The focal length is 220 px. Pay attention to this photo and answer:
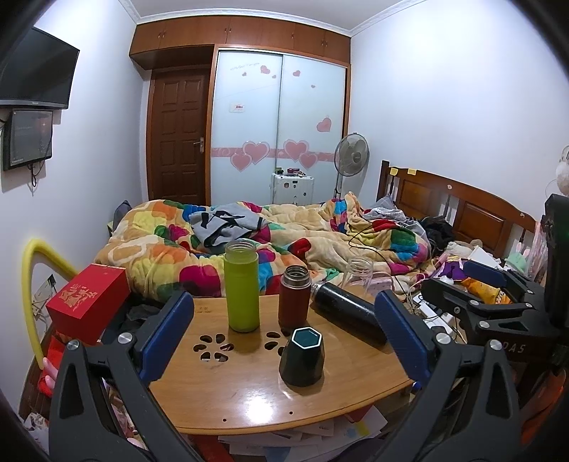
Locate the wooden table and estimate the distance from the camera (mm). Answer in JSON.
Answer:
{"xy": [249, 398], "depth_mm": 258}

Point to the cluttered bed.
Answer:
(285, 242)

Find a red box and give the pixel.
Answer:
(89, 302)

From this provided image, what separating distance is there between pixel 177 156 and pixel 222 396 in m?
2.879

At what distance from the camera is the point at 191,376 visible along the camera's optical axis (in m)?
0.279

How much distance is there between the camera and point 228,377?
0.292 metres

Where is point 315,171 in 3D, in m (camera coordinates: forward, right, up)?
(2.432, 0.349, 0.664)

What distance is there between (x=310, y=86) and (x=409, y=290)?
2.244m

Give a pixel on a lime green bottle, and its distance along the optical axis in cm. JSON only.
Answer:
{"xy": [242, 286], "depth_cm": 36.1}

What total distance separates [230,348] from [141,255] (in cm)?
47.5

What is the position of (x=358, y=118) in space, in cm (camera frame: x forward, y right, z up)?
(208.1, 80.8, 122.6)

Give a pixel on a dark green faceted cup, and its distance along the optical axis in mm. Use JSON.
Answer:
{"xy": [301, 356], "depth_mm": 272}

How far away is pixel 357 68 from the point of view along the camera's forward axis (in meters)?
1.882

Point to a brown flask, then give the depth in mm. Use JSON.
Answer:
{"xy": [294, 297], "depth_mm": 389}

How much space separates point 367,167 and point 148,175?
272.6 cm

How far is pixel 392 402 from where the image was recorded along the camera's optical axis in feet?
0.897

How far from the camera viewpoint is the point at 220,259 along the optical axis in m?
0.719

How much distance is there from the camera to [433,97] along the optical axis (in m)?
1.084

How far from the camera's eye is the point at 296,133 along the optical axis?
2231 mm

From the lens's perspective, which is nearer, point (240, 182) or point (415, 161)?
point (415, 161)

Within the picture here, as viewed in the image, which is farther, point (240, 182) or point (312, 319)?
point (240, 182)

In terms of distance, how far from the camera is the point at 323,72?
1.998 m

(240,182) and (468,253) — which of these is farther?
(240,182)
